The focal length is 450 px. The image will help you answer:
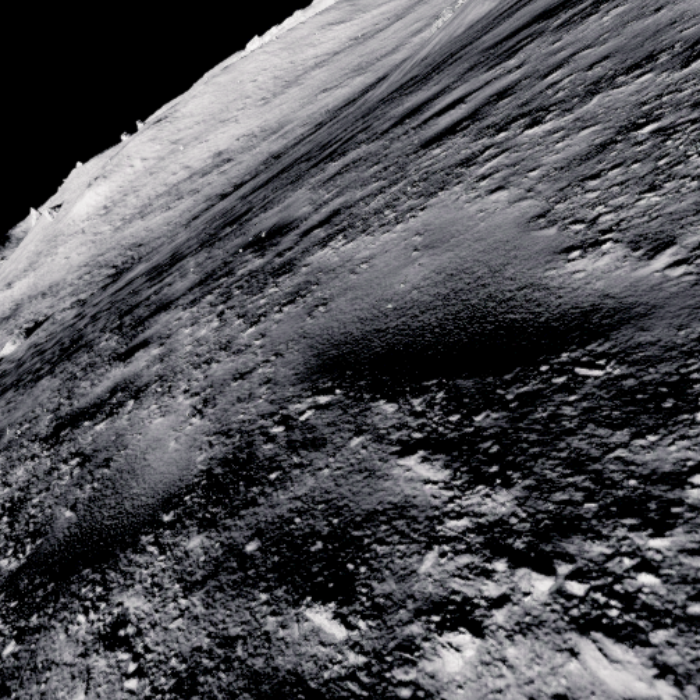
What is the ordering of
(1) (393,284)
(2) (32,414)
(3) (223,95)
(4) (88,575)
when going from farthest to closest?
(3) (223,95) → (2) (32,414) → (1) (393,284) → (4) (88,575)

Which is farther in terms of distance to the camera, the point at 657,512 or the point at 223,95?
the point at 223,95

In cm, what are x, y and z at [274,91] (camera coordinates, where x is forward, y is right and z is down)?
(5556, -951, -3239)

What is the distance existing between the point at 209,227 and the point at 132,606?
464 inches

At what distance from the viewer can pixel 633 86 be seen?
7.45ft

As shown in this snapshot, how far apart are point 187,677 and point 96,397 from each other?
334cm

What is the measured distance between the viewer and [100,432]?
2.98m

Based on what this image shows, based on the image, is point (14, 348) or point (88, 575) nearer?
point (88, 575)

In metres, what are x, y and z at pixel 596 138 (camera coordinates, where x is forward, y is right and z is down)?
(2.07, 1.12, -0.96)

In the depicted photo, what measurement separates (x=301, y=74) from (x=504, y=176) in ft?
205

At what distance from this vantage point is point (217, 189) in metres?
33.9

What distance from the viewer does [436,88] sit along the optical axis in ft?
19.5

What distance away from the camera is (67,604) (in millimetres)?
1592

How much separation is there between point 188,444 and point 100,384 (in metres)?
2.62

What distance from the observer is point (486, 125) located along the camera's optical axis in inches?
130

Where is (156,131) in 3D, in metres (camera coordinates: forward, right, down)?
(69.91, -30.82, -34.66)

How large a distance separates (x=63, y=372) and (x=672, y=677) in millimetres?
7136

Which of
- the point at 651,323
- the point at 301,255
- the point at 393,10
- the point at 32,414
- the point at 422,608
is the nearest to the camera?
the point at 422,608

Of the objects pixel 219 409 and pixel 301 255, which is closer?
pixel 219 409

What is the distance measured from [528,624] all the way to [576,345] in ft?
2.28

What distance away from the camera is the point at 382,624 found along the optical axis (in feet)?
2.95

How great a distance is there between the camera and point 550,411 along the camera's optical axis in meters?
1.07

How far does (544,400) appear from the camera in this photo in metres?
1.10
